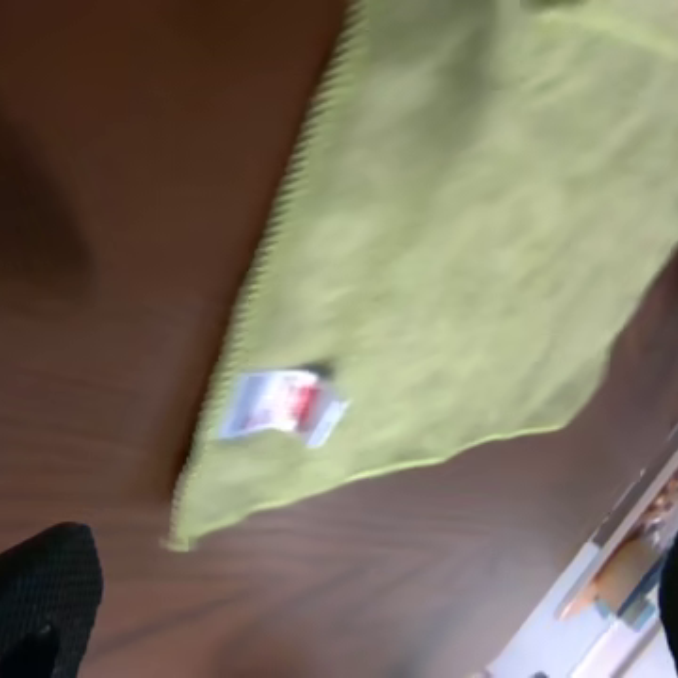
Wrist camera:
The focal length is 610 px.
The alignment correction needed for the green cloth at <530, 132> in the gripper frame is 52 millimetres to the right and 45 millimetres up.
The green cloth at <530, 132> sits 154 millimetres from the gripper's fingertips.
